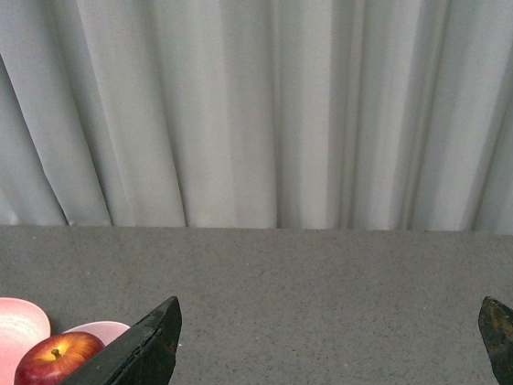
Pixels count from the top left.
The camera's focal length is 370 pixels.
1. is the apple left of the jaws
Yep.
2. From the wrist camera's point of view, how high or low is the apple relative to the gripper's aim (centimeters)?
19.5 cm down.
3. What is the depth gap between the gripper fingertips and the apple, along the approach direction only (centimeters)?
13.9 cm.
